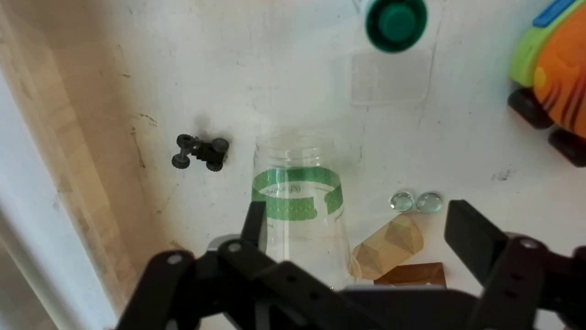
(1) Is the point at (44, 291) more distant from the camera than 20 inches? Yes or no?
Solution: no
(2) Estimate how far from the lens the point at (415, 134) is.
Solution: 9.5 inches
(3) Tell me whether the point at (357, 204) is closer to the camera than the point at (210, 262). Yes or no?
Solution: no
